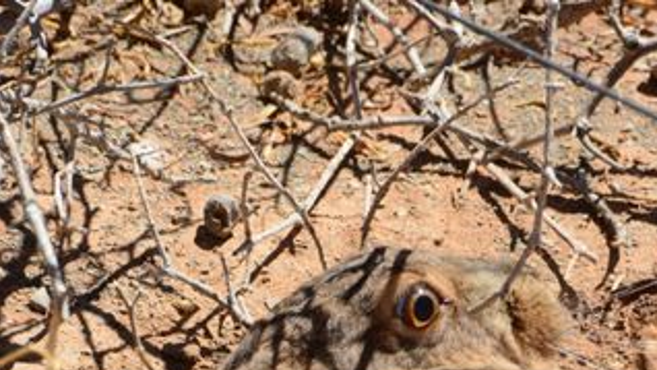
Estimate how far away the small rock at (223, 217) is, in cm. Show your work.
Endpoints: (221, 195), (221, 239)
True span ~ 16.8 cm
Span in pixels = 239 - 195 = 44 px
Focal length ~ 1720 px
Depth = focal length * true span / span in pixels = 1720 * 16.8 / 44 = 656.7 cm
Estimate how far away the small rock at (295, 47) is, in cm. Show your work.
Endpoints: (271, 50), (319, 50)
True span ~ 20.1 cm
Span in pixels = 319 - 271 = 48 px
Depth = focal length * true span / span in pixels = 1720 * 20.1 / 48 = 720.2 cm
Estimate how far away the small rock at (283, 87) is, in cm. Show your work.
Endpoints: (261, 85), (301, 85)
True span ~ 16.4 cm
Span in pixels = 301 - 261 = 40 px
Depth = focal length * true span / span in pixels = 1720 * 16.4 / 40 = 705.2 cm
